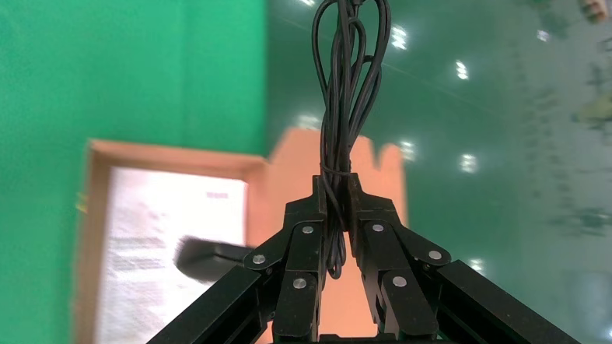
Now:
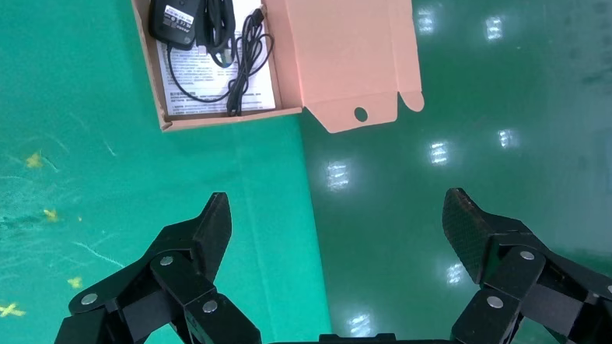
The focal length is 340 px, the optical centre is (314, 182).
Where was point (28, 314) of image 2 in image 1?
out of view
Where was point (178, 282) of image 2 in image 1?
on the gripper
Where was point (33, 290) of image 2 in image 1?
out of view
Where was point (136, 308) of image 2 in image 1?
on the gripper
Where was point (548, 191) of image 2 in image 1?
out of view
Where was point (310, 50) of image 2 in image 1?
hidden
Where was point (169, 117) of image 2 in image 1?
out of view
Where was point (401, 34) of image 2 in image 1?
hidden
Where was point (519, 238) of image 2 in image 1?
on the gripper
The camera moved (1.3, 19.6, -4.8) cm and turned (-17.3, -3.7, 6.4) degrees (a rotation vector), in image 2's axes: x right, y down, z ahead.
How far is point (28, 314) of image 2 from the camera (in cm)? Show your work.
In image 1: out of view, so can't triangulate
Depth by eye ≈ 35.2 cm
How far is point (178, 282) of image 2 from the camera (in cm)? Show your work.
In image 1: it moves with the camera, so can't triangulate
Depth by eye ≈ 9.1 cm
